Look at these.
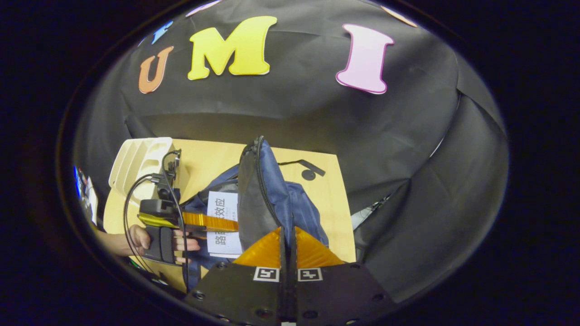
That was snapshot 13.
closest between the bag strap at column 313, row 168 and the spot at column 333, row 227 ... the spot at column 333, row 227
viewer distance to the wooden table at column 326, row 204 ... 0.490 m
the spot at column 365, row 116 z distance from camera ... 0.436 m
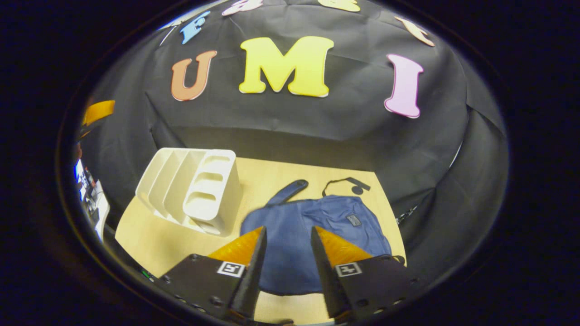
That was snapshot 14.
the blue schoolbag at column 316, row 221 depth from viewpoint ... 0.388 m
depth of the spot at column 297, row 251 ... 0.340 m
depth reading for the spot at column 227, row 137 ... 0.667 m
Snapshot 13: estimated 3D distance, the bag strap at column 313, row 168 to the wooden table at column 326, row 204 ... 0.182 m
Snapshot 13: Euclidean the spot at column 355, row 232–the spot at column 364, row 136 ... 1.018 m
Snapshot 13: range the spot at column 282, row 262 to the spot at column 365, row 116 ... 0.546 m
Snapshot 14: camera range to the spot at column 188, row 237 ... 0.379 m
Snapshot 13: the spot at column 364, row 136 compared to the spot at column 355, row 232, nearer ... the spot at column 364, row 136
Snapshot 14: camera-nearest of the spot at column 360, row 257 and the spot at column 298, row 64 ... the spot at column 360, row 257
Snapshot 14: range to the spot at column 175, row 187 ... 0.354 m
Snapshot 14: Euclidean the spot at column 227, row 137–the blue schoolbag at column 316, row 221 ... 0.586 m
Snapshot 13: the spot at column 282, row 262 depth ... 0.083 m
